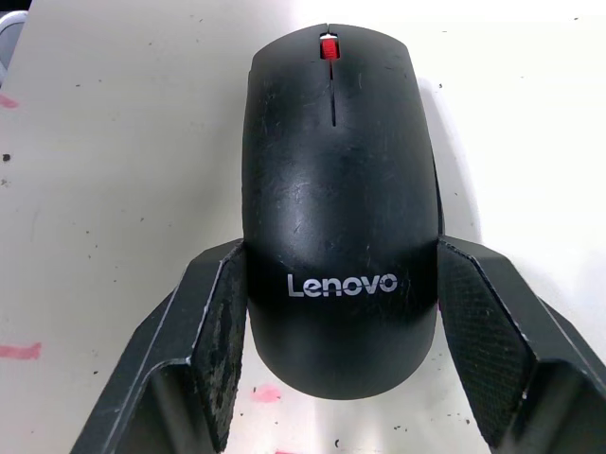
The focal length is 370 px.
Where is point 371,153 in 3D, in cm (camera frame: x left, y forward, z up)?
(-1.8, 9.5, 1.8)

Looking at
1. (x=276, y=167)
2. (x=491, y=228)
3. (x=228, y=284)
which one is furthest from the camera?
(x=491, y=228)

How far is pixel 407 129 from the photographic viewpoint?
103 mm

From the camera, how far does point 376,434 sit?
11.5 cm

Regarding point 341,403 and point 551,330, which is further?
point 341,403

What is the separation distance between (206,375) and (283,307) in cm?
3.0

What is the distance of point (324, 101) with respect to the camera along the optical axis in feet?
0.327

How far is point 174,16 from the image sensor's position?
0.160 meters

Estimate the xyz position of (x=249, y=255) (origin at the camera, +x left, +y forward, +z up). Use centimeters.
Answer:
(1.4, 9.6, -0.8)

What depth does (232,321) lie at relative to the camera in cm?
7.8

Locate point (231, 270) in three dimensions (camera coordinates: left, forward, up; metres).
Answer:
(0.015, 0.081, -0.010)

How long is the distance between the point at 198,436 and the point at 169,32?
0.157 metres

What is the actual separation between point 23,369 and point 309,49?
0.145 metres

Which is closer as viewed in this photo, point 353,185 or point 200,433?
point 200,433

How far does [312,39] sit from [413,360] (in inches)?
3.71

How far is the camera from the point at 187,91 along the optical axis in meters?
0.150

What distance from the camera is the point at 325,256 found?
86 millimetres

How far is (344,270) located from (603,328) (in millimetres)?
97

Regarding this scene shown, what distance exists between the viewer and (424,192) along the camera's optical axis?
0.321ft

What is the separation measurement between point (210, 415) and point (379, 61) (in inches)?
3.91

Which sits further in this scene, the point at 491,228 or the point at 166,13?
the point at 166,13

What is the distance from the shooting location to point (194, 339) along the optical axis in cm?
5.8

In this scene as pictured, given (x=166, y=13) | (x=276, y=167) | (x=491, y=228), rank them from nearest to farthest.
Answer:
(x=276, y=167) < (x=491, y=228) < (x=166, y=13)
